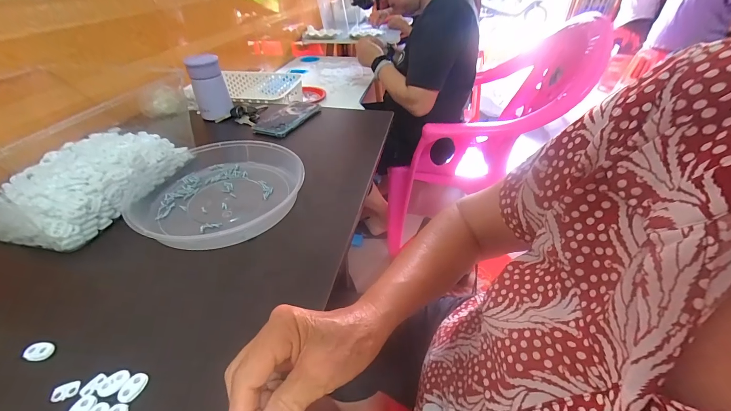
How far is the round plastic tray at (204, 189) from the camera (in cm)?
46.1
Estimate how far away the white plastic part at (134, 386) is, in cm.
25.9
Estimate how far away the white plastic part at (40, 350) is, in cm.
28.4
